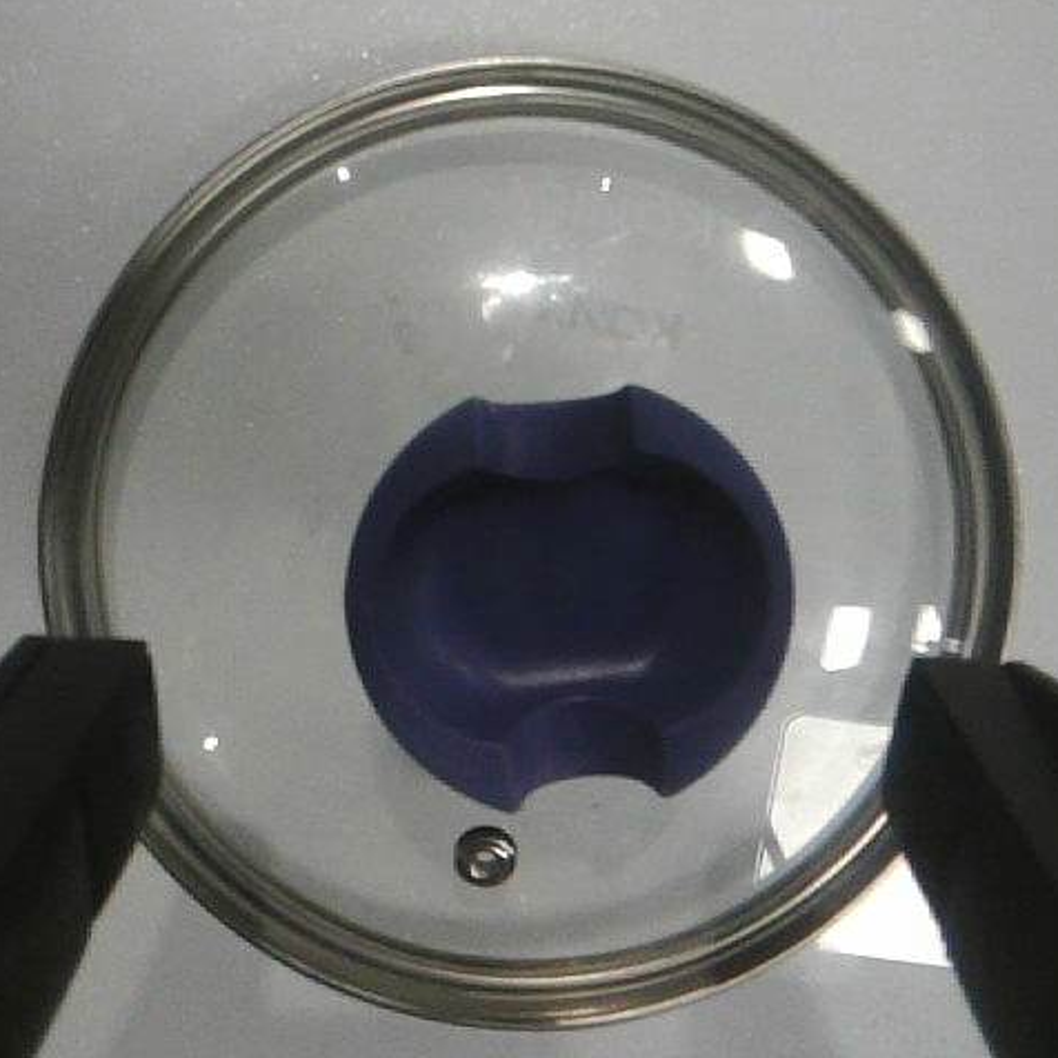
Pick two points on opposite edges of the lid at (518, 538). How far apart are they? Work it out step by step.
Real size ≈ 17.6 cm
Endpoints: (296, 966), (742, 111)
Size in pixels = √((742 - 296)² + (966 - 111)²) = 964 px
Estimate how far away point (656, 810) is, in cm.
20.8
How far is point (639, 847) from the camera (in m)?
0.208
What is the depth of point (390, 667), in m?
0.149
